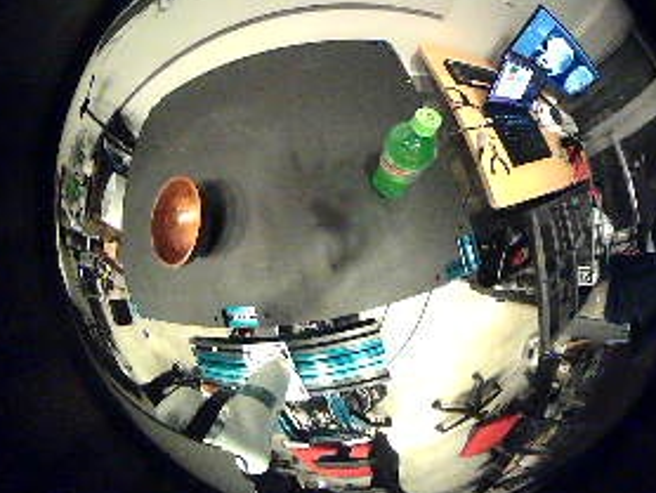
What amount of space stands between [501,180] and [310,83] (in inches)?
25.51

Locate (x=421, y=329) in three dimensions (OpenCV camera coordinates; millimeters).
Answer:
(603, 608, 1098)

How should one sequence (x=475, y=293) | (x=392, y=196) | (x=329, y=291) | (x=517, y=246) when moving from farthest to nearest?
1. (x=475, y=293)
2. (x=517, y=246)
3. (x=329, y=291)
4. (x=392, y=196)

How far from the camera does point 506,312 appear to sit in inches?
39.25

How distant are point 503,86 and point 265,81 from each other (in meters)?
0.81

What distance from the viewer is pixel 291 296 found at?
0.37 meters

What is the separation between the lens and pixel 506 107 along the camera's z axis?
0.29 m

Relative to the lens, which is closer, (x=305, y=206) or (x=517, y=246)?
(x=305, y=206)

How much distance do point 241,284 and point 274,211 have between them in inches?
6.77

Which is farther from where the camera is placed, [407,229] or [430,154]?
[407,229]

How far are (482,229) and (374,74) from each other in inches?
37.52

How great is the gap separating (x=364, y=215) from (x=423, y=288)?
19.8 cm

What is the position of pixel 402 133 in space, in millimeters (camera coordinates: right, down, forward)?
(85, -135, 171)

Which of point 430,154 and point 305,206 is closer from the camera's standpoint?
point 430,154

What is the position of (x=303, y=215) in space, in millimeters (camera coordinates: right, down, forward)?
(-53, -62, 372)

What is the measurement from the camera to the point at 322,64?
0.39m

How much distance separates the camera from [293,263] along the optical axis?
0.37 m

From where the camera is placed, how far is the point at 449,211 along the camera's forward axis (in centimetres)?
33.3

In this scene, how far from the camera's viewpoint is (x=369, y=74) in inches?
14.47

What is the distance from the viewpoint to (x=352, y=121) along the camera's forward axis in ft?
1.20

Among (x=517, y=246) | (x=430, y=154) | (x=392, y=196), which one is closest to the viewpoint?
(x=430, y=154)

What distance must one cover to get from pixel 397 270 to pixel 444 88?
0.61 meters

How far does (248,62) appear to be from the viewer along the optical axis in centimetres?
43.1
